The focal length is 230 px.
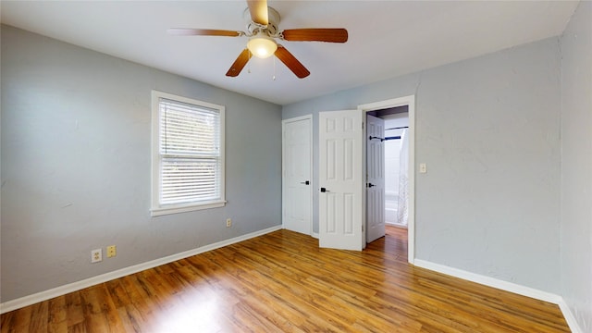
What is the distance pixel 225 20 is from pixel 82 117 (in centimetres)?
174

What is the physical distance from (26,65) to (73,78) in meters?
0.30

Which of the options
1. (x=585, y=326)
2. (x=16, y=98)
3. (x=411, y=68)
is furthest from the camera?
(x=411, y=68)

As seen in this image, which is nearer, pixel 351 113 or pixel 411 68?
pixel 411 68

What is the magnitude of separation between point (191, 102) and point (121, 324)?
97.2 inches

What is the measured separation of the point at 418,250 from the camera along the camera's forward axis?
109 inches

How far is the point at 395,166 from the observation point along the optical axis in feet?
16.5

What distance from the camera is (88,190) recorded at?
2.28 metres

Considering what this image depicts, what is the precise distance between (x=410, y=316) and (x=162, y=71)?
365 centimetres

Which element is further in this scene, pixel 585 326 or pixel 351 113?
pixel 351 113

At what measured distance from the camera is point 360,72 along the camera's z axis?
2830 mm

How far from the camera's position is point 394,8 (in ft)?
5.51

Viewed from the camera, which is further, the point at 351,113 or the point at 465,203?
the point at 351,113

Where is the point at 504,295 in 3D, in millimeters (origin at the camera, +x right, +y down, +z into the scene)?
(1963, 1215, 2133)

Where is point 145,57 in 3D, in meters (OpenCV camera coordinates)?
(-1.64, -1.19, 2.47)

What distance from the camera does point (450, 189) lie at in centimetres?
257

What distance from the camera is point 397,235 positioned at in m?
3.95

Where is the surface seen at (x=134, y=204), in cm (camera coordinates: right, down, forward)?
(-185, 44, 260)

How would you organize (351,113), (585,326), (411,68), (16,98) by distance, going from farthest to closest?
(351,113)
(411,68)
(16,98)
(585,326)

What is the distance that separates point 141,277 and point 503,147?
4019 millimetres

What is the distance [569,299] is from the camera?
1792 millimetres

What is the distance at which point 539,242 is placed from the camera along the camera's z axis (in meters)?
2.09

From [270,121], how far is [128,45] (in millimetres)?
2295
